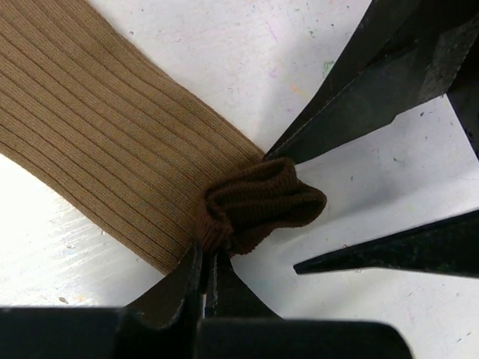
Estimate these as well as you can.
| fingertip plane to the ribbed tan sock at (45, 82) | 0.05 meters |
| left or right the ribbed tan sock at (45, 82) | Left |
